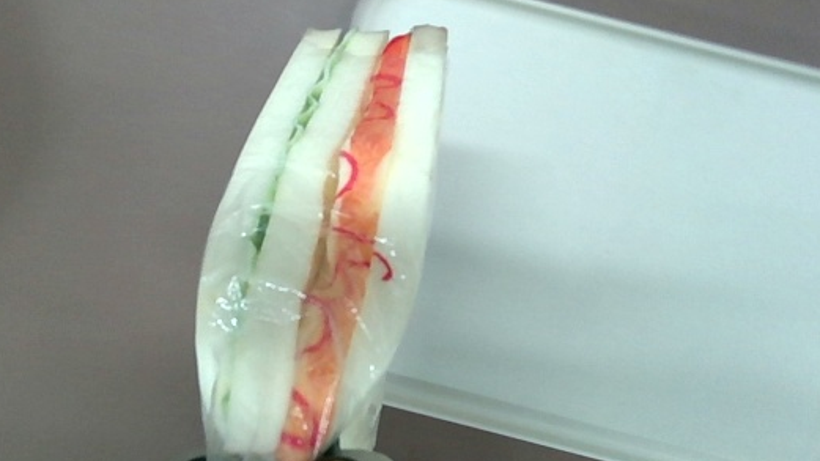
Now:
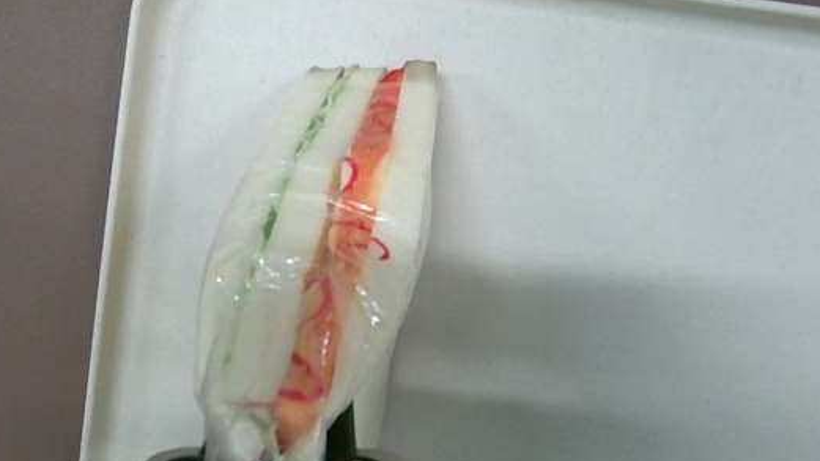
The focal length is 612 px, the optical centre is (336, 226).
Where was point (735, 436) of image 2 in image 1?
[681, 297]
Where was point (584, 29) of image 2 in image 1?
[625, 52]
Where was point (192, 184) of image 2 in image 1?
hidden
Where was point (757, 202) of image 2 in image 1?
[711, 162]
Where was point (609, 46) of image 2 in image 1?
[639, 64]
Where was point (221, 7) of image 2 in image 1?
[409, 16]
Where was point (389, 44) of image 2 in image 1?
[510, 50]
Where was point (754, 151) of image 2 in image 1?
[713, 133]
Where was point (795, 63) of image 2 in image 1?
[742, 84]
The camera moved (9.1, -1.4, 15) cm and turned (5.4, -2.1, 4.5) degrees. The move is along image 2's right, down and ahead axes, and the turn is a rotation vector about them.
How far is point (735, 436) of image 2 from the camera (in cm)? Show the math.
In image 1: (681, 297)
Lens distortion: small
Corrected for the turn = (681, 297) rotated by (-5.4, 2.1, -4.5) degrees = (723, 329)
Parallax in y = 329 - 436 = -107 px
Pixels from centre = 329 - 226 = 103 px
Depth = (focal length · move down - pixels from centre · move ahead) / parallax = (612 · (-1.4) - 103 · 15) / (-107) = (-856.8 - 1545) / (-107) = -2401.8 / (-107) = 22.4 cm
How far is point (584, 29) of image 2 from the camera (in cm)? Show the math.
In image 1: (625, 52)
Lens distortion: small
Corrected for the turn = (625, 52) rotated by (-5.4, 2.1, -4.5) degrees = (633, 88)
Parallax in y = 88 - 29 = 59 px
Pixels from centre = 88 - 226 = -138 px
Depth = (focal length · move down - pixels from centre · move ahead) / parallax = (612 · (-1.4) - (-138) · 15) / 59 = (-856.8 - (-2070)) / 59 = 1213.2 / 59 = 20.6 cm
